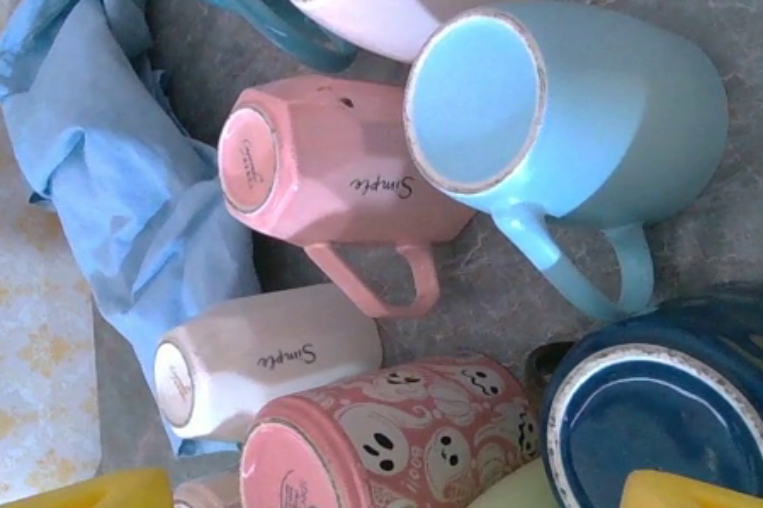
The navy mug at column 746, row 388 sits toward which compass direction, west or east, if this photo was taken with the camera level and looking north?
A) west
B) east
B

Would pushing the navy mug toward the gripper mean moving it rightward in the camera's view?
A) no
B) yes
A

